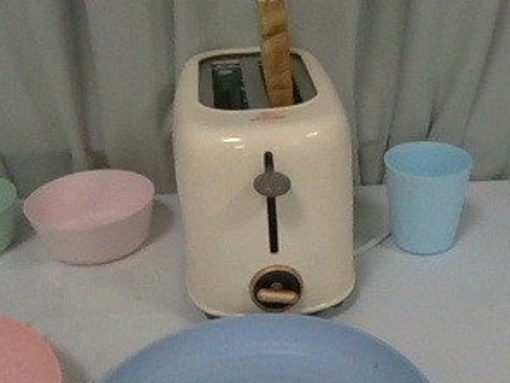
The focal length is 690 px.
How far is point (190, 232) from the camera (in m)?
0.499
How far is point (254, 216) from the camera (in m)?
0.473
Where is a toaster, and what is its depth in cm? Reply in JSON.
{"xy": [262, 169], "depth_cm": 45.7}
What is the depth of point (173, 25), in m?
0.613
